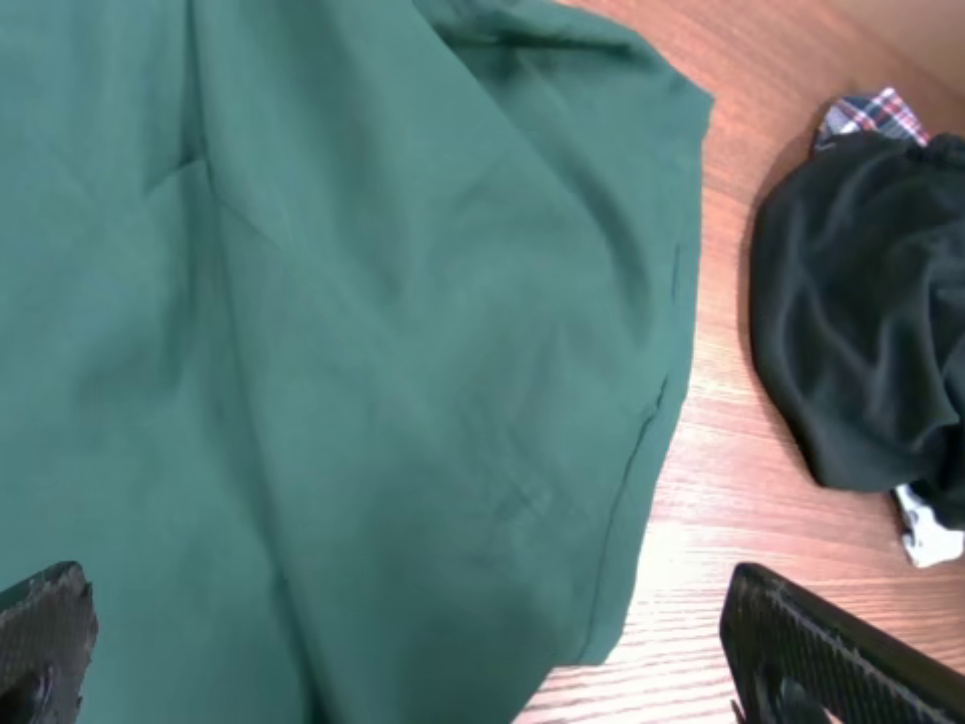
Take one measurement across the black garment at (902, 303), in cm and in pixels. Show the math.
Real size ≈ 25.7 cm
Opposite edges: (902, 143), (902, 481)
Size in pixels = 481 - 143 = 338 px
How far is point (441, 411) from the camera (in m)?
0.31
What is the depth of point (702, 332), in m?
0.43
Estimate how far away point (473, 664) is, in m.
0.30
